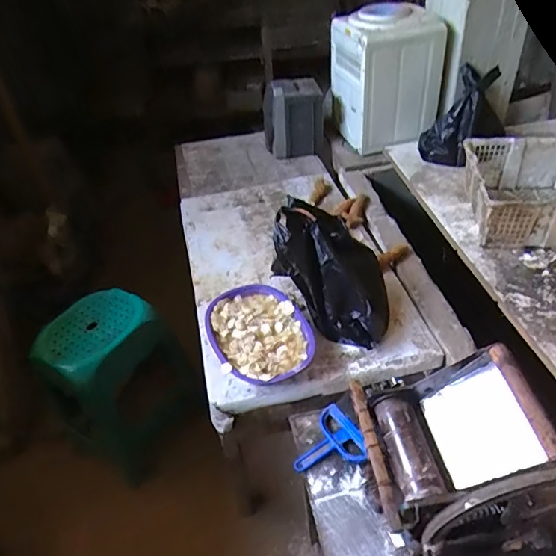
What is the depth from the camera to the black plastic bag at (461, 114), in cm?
163.3
